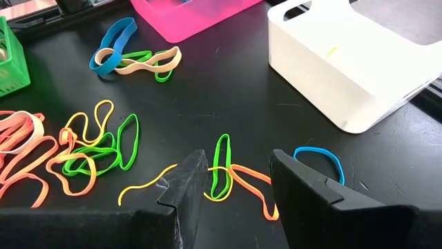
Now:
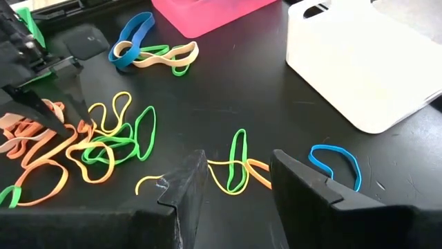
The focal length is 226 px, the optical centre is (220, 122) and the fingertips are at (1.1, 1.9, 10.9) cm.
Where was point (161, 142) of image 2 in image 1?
[144, 150]
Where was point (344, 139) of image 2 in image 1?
[327, 140]
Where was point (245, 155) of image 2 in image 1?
[229, 160]
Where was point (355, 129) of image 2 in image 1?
[338, 130]
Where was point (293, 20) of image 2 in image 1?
[274, 22]
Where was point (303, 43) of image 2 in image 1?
[284, 45]
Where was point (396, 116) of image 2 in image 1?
[377, 115]
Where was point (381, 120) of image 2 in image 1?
[363, 119]
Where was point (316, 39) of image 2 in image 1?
[296, 41]
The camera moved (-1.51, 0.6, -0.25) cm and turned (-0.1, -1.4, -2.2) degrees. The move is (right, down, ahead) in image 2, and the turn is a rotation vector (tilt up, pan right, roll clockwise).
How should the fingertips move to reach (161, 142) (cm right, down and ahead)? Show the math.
In image 1: (144, 150)
Lens distortion: small
Corrected for the turn = (144, 150) rotated by (0.1, 1.4, 2.2) degrees = (149, 147)
Shift in x = 149 - 161 = -12 px
Pixels from centre = 149 - 220 = -71 px
Depth = (focal length * move right - pixels from centre * move ahead) / shift = (226 * (-1.51) - (-71) * (-0.25)) / (-12) = (-341.26 - 17.75) / (-12) = -359.01 / (-12) = 29.9 cm
Right of the camera = (x - centre x) * depth / focal length = (161 - 220) * 29.9 / 226 = -7.8 cm
Down from the camera = (y - centre y) * depth / focal length = (142 - 122) * 29.9 / 226 = 2.6 cm
From the fingertips = (right, down, depth) - fingertips = (-7.8, 2.6, 29.9) - (1.1, 1.9, 10.9) = (-8.9, 0.7, 19.0) cm
Between the fingers? no
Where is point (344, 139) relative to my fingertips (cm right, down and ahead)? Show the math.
In image 1: (327, 140)
Lens distortion: small, but the point shifts too little to triangulate reliably
Depth ≈ 27.8 cm
Right of the camera ≈ 15.5 cm
Down from the camera ≈ 2.1 cm
From the fingertips = (right, down, depth) - fingertips = (15.5, 2.1, 27.8) - (1.1, 1.9, 10.9) = (14.4, 0.2, 16.9) cm
Between the fingers? no
